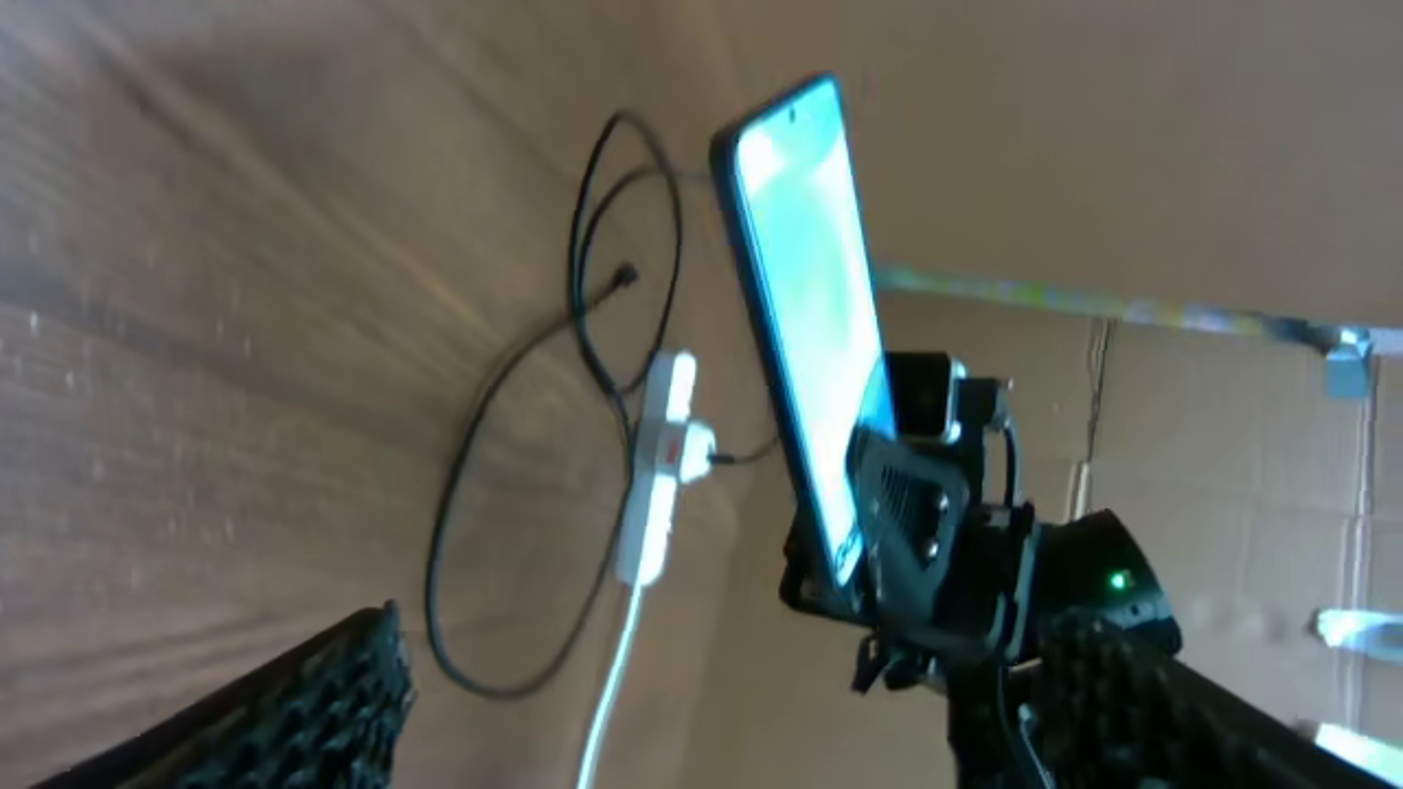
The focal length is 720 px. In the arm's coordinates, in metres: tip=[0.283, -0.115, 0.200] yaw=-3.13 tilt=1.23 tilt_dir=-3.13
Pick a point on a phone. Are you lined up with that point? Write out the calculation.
Phone: at (781, 165)
Going straight down, the gripper lands: left of the picture
Offset right in the picture ≈ 0.130 m
Offset up in the picture ≈ 0.044 m
Picture right, in the arm's axes = (cos(yaw), sin(yaw)) = (cos(-3.13), sin(-3.13)) = (-1.000, -0.012)
Picture up, in the arm's axes = (-sin(yaw), cos(yaw)) = (0.012, -1.000)
Move = offset right · picture right + offset up · picture up = 0.130 · (-1.000, -0.012) + 0.044 · (0.012, -1.000) = (-0.129, -0.046) m
New position = tip + move = (0.283, -0.115) + (-0.129, -0.046) = (0.154, -0.161) m
Length of the move = √((-0.129)² + (-0.046)²) = 0.137 m
Lined up (within 0.02 m)? 0.137 ≥ 0.02, so no
